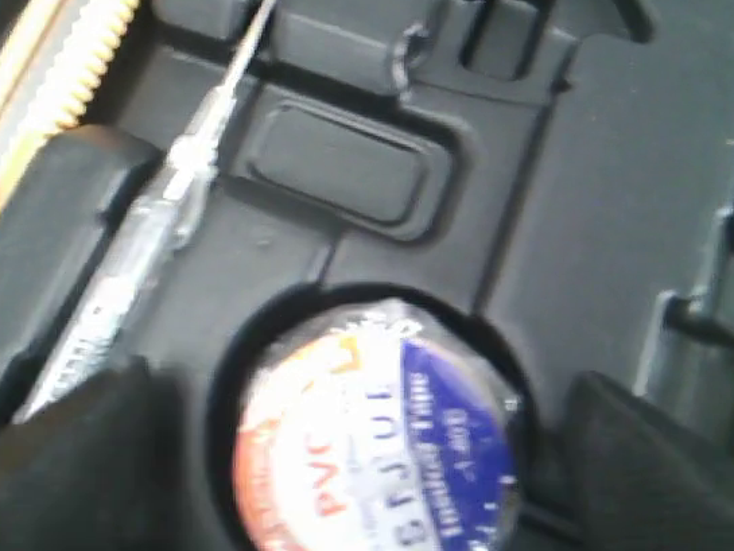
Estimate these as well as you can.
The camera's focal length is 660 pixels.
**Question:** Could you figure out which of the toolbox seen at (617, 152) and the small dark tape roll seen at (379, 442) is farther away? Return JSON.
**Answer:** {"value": "toolbox"}

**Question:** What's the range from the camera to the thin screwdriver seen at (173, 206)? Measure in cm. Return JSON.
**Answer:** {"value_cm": 13.8}

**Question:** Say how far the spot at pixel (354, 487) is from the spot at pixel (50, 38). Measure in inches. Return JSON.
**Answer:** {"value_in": 4.9}

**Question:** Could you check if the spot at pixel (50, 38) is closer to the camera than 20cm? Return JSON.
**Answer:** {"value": true}

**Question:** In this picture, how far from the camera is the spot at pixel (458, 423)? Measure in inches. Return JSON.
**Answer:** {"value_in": 4.5}

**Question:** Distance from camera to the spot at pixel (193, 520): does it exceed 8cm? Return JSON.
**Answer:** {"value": true}

